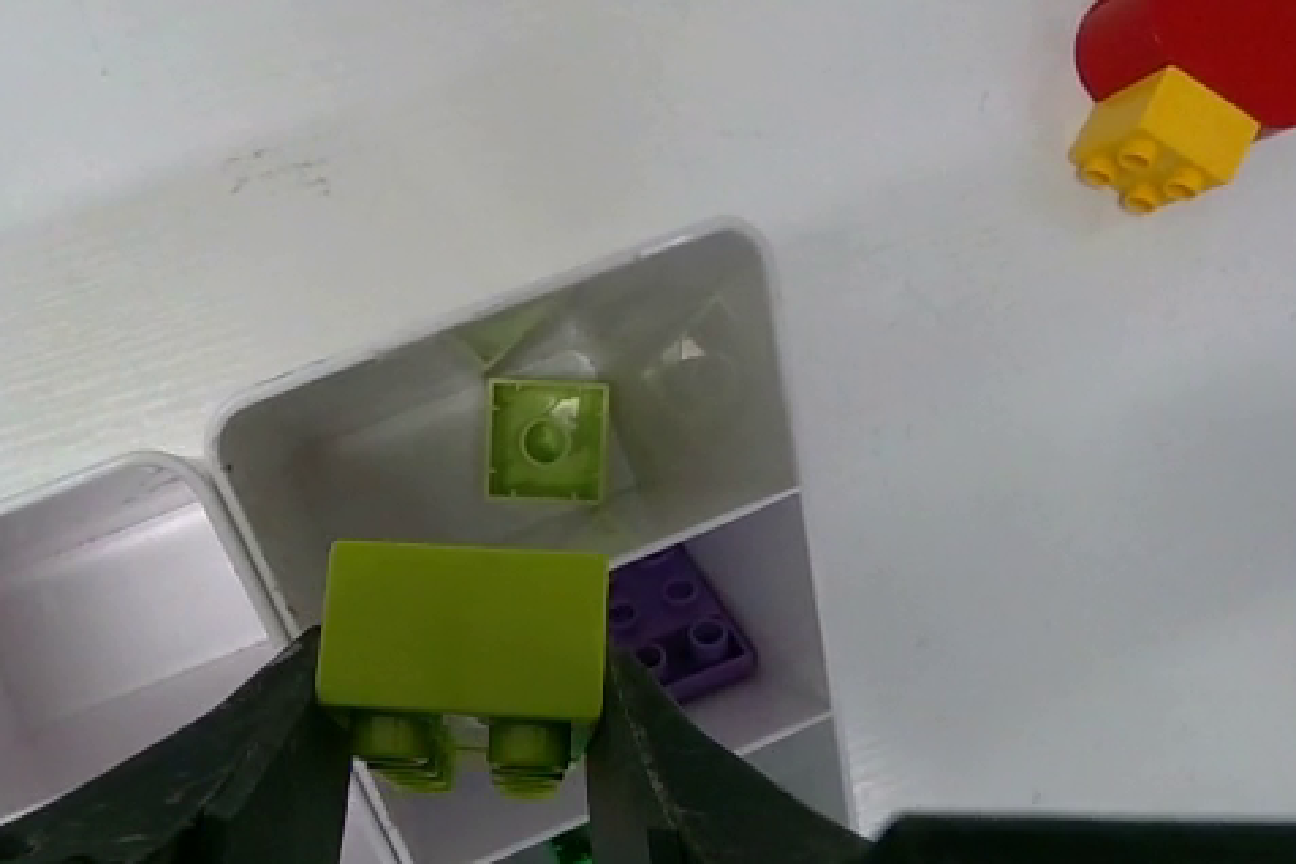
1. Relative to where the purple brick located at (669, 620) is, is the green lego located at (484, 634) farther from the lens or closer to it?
Closer
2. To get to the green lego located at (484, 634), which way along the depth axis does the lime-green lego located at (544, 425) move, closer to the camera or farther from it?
Closer
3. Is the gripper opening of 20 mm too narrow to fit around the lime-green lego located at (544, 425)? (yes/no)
Yes
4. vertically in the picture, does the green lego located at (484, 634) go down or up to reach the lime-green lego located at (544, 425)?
Up
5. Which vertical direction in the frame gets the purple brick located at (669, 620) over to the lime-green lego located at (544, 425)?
Up
